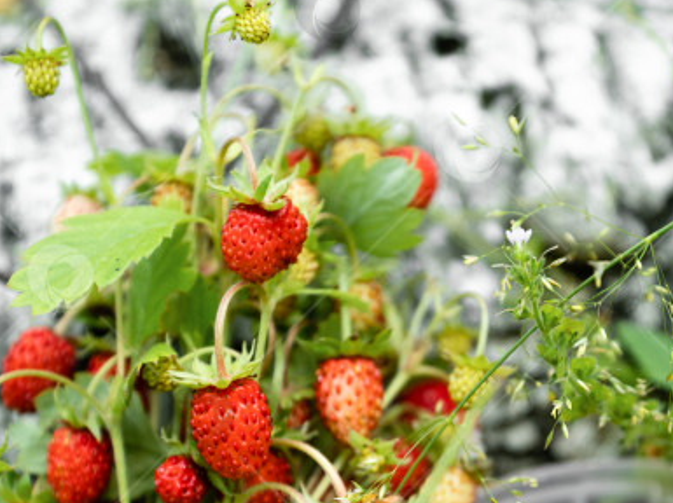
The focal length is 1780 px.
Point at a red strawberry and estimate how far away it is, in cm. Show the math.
Pixel: (233, 427)
Opposite edges: (228, 386), (238, 477)
Span in pixels = √((238 − 228)² + (477 − 386)²) = 92 px
Actual span ≈ 1.6 cm
Distance from the camera = focal length × actual span / span in pixels = 1780 × 1.6 / 92 = 31.0 cm
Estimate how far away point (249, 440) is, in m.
0.310
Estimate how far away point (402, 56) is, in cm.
44.3
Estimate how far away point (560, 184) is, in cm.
43.3
